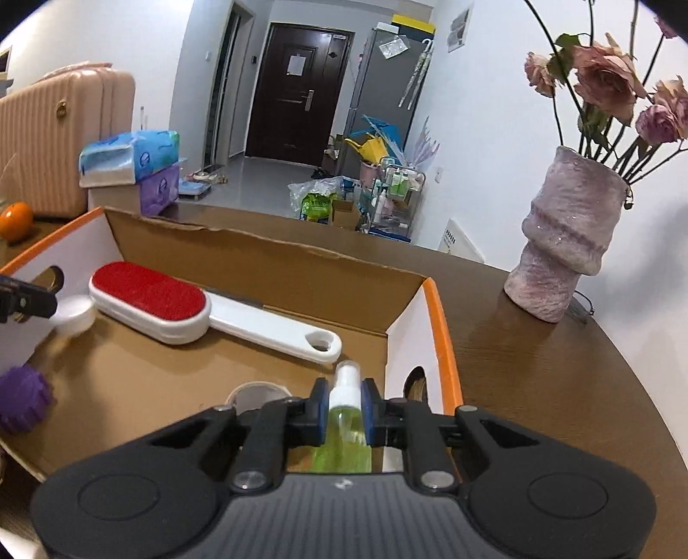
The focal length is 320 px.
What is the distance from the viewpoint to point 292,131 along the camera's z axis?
396.8cm

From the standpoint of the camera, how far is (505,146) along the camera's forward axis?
92.4cm

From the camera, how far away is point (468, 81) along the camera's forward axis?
49.72 inches

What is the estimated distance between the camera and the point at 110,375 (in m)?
0.18

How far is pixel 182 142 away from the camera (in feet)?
7.69

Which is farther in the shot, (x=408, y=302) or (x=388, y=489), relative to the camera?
(x=408, y=302)

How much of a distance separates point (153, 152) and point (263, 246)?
0.25 m

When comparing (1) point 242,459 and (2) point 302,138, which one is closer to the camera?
(1) point 242,459

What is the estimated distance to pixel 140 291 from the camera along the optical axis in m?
0.22

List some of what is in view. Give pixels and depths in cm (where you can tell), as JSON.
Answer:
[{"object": "green spray bottle", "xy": [345, 434], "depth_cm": 14.0}, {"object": "purple spiky ball", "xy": [22, 405]}]

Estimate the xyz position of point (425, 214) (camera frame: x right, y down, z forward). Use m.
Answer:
(0.449, -0.541, 1.714)

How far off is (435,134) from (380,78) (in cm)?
103.3

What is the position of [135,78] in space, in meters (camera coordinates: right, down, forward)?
(-1.706, -1.884, 1.645)

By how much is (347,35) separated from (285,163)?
7.006 feet

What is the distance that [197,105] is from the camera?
232.2 cm

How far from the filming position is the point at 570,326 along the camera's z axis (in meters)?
0.42

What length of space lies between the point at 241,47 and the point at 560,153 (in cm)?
403.3

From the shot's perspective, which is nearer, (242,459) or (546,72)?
(242,459)
